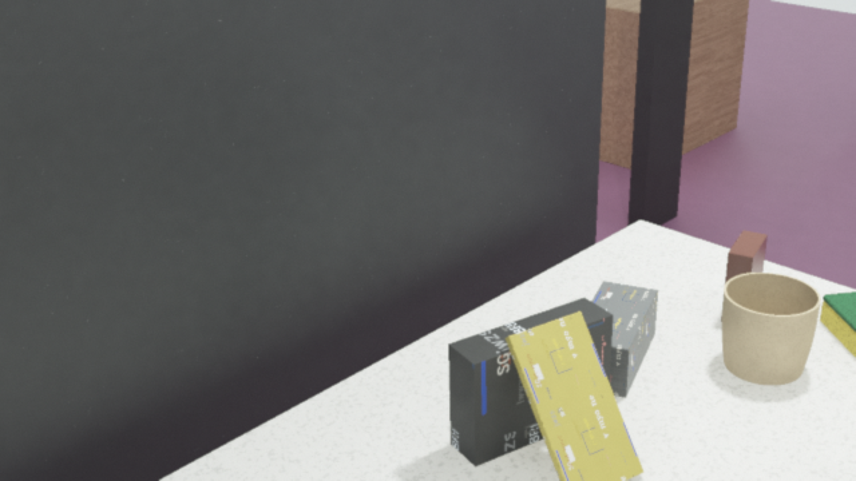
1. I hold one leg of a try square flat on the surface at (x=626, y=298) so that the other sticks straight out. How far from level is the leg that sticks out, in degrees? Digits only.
90
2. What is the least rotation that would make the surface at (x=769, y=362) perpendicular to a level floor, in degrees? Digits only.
7
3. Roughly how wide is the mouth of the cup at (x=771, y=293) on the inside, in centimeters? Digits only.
8.0
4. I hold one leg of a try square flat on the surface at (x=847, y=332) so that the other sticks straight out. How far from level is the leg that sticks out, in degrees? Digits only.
2
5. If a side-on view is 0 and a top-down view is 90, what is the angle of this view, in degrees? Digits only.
26
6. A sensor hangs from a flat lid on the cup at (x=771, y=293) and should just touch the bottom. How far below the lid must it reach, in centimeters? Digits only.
7.0
